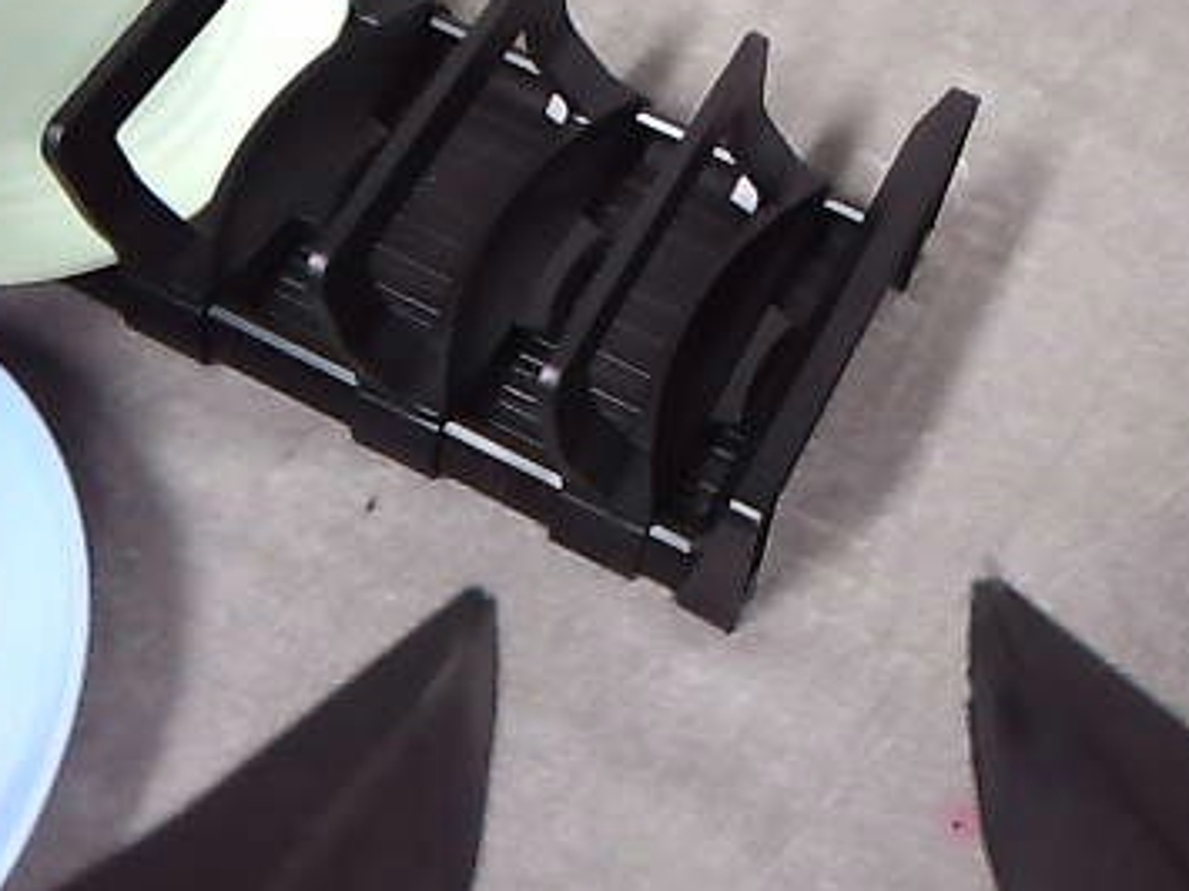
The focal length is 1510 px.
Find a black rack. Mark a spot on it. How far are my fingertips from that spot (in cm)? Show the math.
Where the fingertips would meet: pixel (742, 635), depth ≈ 12.3 cm
Black rack: pixel (587, 309), depth ≈ 31.6 cm
Ahead = object depth - fingertip depth = 31.6 - 12.3 = 19.3 cm
Right of the fingertips ≈ -3.1 cm
Down from the fingertips ≈ -2.2 cm
Total distance = sqrt(ahead^2 + right^2 + down^2) = sqrt(19.3^2 + (-3.1)^2 + (-2.2)^2) = 19.7 cm
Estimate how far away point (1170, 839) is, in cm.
8.1
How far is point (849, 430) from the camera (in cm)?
39.1
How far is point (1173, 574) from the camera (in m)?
0.38
